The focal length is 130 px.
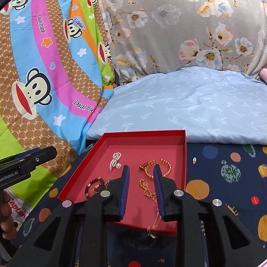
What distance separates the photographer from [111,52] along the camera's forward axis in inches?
33.25

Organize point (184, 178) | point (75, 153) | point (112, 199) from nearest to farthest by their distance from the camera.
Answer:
point (112, 199) → point (184, 178) → point (75, 153)

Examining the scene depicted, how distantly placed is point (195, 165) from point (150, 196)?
0.411 ft

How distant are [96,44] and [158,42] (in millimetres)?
470

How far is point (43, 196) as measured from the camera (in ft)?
0.908

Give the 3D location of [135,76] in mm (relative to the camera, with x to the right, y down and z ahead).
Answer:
(11, -523, 1087)

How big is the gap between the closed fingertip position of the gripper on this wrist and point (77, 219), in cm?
8.1

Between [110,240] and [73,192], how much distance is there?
14.1cm

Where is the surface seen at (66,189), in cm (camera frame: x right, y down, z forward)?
(-15.1, 12.2, 23.3)

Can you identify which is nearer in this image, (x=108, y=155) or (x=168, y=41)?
(x=108, y=155)

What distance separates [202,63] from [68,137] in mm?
1033

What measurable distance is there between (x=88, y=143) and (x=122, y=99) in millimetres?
325

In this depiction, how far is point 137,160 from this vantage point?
32.1 cm

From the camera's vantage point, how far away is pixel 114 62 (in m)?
0.913

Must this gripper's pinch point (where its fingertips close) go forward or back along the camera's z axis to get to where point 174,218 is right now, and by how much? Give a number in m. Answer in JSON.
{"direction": "back", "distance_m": 0.068}

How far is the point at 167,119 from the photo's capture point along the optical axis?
39.0cm

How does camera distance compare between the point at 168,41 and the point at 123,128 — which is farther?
the point at 168,41

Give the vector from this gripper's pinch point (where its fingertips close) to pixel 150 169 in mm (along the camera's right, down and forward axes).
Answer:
(31, 41, 159)

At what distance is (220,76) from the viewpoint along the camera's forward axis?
686mm

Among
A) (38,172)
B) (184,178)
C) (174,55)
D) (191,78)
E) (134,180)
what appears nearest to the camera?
(184,178)

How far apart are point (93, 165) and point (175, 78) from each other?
2.645 feet

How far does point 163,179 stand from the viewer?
8.9 centimetres

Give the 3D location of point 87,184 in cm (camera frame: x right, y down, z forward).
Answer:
(-11.8, 12.7, 28.8)

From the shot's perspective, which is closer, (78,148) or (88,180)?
(88,180)

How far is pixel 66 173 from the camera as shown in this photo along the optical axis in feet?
1.144

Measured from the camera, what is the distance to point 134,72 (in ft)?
3.492

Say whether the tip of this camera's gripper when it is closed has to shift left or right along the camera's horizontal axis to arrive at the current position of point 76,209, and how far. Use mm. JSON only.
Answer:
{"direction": "left", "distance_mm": 46}
